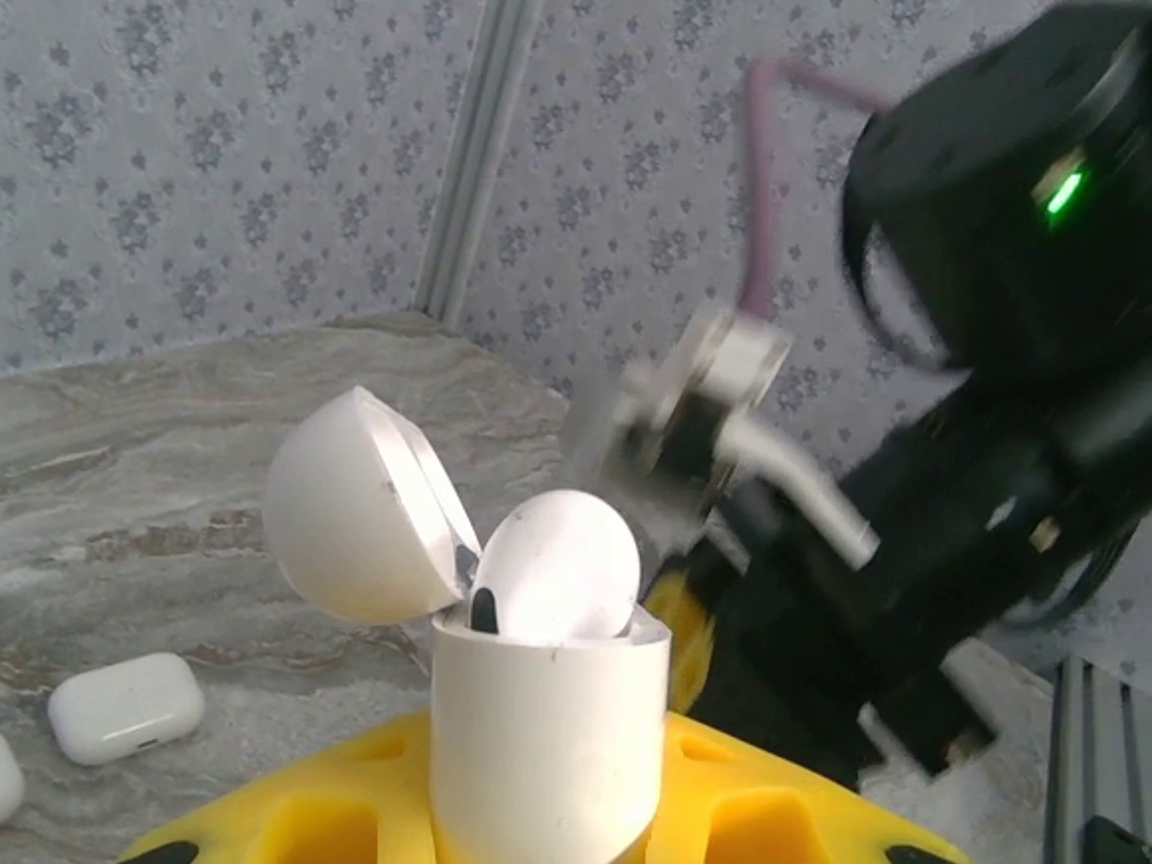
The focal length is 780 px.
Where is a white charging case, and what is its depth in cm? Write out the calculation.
Position in the image: (116, 710)
Endpoints: (112, 665), (140, 750)
Span in the image = sqrt((140 - 112)^2 + (750 - 665)^2) = 89 px
Physical span: about 4.0 cm
Depth = focal length * physical span / span in the image = 780 * 4.0 / 89 = 35.1 cm
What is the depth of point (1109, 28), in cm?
15.5
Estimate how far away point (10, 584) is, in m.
0.396
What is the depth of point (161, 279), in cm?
63.3
